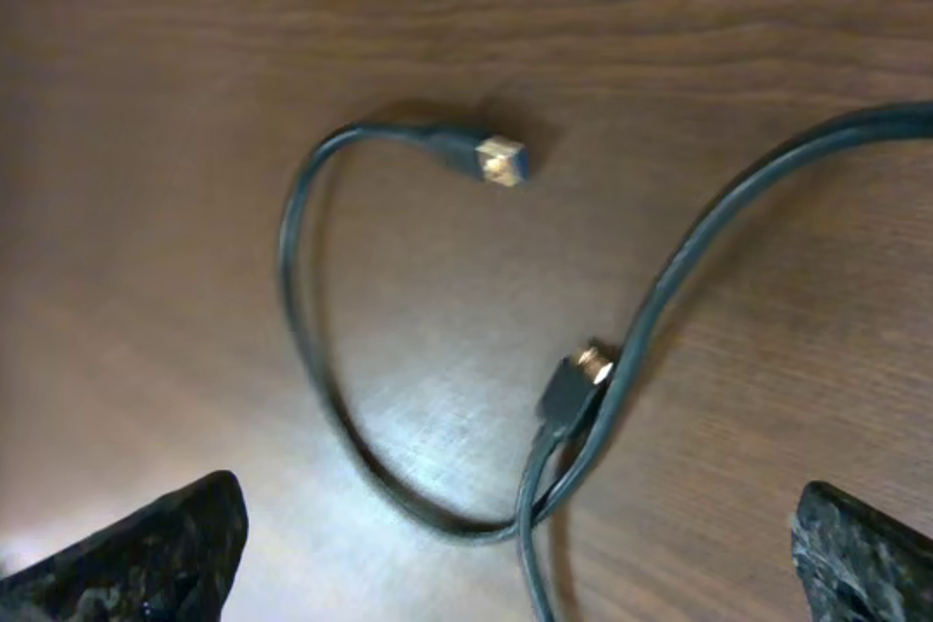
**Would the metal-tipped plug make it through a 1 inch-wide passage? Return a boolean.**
True

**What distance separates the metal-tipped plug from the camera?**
~6.5 inches.

